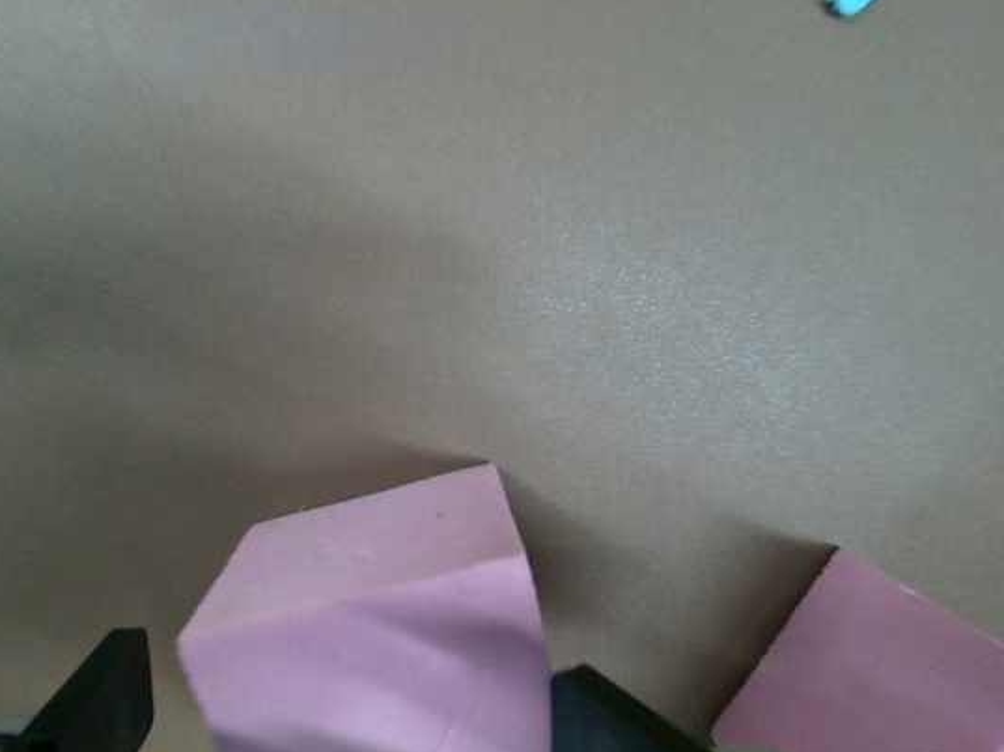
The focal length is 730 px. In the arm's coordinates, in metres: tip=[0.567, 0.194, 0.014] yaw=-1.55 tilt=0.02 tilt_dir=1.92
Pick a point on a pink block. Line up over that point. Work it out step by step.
Pink block: at (372, 672)
Spot straight below the gripper: (363, 637)
Error right in the picture: about 0.005 m
Error up in the picture: about 0.015 m (measured in the arm's xy plane; from this camera angle, the point appears below the landing spot)
Picture right, in the arm's axes = (cos(yaw), sin(yaw)) = (cos(-1.55), sin(-1.55)) = (0.021, -1.000)
Picture up, in the arm's axes = (-sin(yaw), cos(yaw)) = (1.000, 0.021)
Move = error right * picture right + error up * picture up = 0.005 * (0.021, -1.000) + 0.015 * (1.000, 0.021) = (0.015, -0.005) m
Target = tip + move = (0.567, 0.194) + (0.015, -0.005) = (0.582, 0.189) m
Length of the move = sqrt(0.015^2 + (-0.005)^2) = 0.016 m
Lined up to begin with (within 0.02 m)? 0.016 < 0.02, so yes
